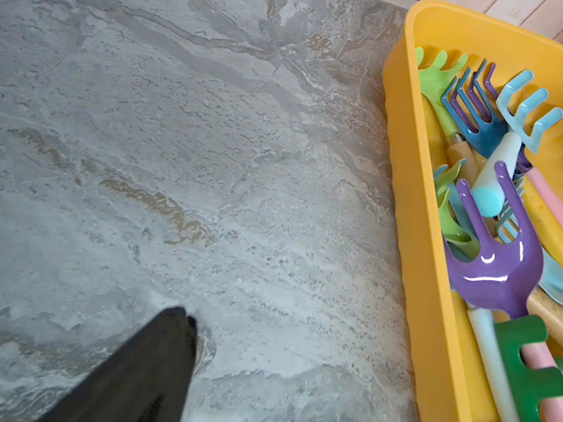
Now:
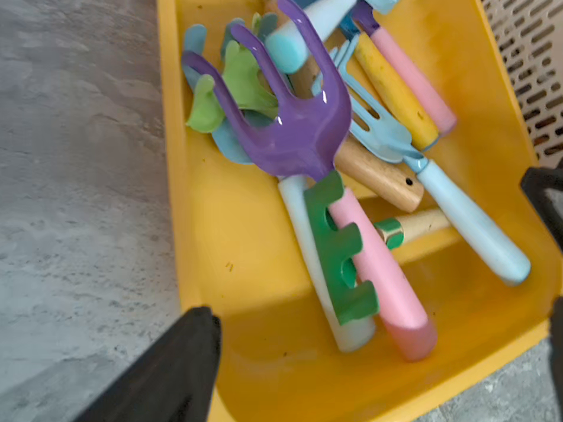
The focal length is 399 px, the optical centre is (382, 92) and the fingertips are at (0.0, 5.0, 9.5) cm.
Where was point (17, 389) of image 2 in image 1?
[298, 377]
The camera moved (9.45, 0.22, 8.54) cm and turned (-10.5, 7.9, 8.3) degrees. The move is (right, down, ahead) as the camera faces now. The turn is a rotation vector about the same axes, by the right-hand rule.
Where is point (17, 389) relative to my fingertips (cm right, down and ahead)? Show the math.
Same point in image 1: (298, 377)
Lens distortion: small
With the camera's turn undone = (298, 377) rotated by (10.5, -7.9, -8.3) degrees = (285, 297)
Parallax in x = 285 - 17 = 268 px
Pixels from centre = 285 - 382 = -97 px
Depth = (focal length · move right - pixels from centre · move ahead) / parallax = (399 · 9.45 - (-97) · 8.54) / 268 = (3770.55 - (-828.38)) / 268 = 4598.93 / 268 = 17.2 cm
Right of the camera ≈ -15.8 cm
Down from the camera ≈ 12.1 cm
From the fingertips = (right, down, depth) - fingertips = (-15.8, 12.1, 17.2) - (0.0, 5.0, 9.5) = (-15.8, 7.1, 7.7) cm
Between the fingers? no
